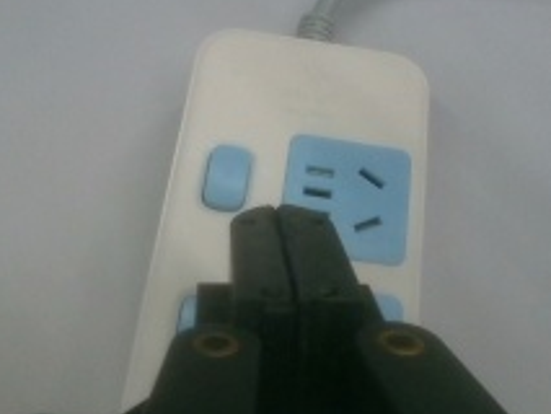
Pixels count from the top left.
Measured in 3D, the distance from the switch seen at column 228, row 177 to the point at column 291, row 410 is 8.6 centimeters.
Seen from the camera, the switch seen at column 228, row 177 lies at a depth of 15.6 centimeters.
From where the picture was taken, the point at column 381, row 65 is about 17.6 centimeters away.
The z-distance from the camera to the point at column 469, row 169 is 20.0 centimeters.
